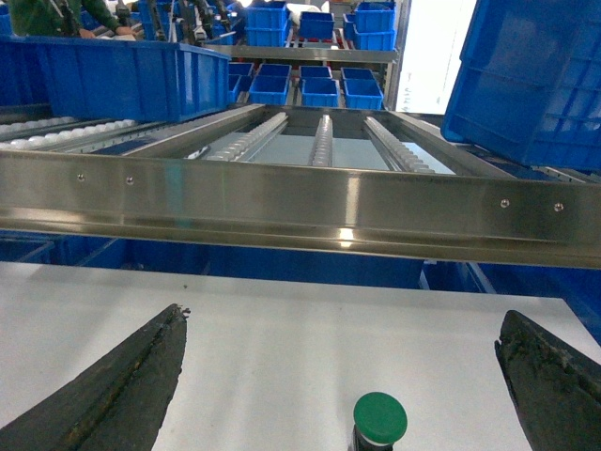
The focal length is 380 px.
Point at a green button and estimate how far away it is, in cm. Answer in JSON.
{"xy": [380, 419], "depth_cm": 26.6}
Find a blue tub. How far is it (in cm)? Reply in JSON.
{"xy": [535, 76], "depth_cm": 46.7}
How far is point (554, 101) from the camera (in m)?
0.45
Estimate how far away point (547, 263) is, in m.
0.45
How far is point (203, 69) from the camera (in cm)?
99.8
